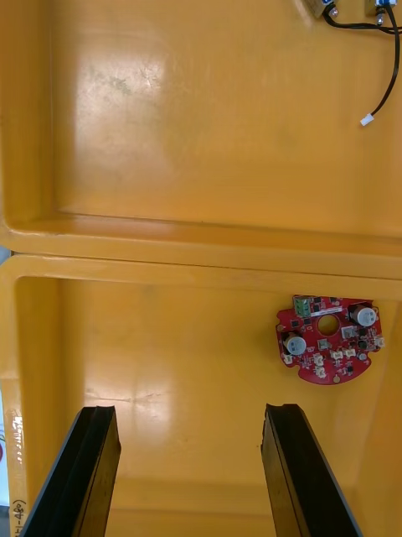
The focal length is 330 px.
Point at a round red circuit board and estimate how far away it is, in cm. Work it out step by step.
Position in the image: (328, 337)
Endpoints: (278, 339), (384, 343)
Apparent span = sqrt((384 - 278)^2 + (343 - 339)^2) = 106 px
Physical span: about 9.3 cm
Distance from the camera = focal length * physical span / apparent span = 330 * 9.3 / 106 = 29.0 cm
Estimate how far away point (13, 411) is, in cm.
24.5
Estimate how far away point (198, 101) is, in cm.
25.1
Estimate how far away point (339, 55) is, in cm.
24.4
